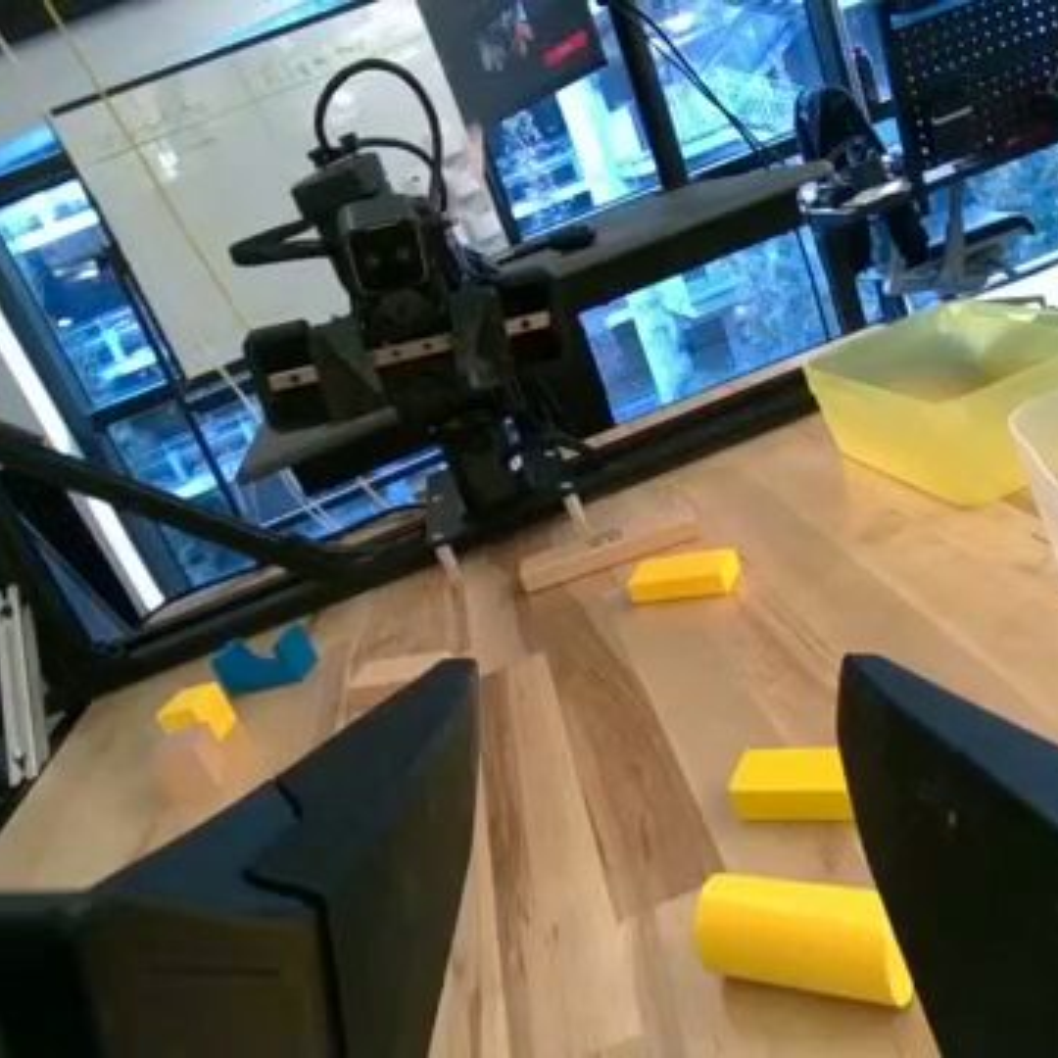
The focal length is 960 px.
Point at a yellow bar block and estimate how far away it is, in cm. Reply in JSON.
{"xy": [695, 574], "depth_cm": 55.0}
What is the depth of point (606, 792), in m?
0.416
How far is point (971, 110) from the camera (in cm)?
221.0
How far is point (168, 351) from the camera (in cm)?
302.0
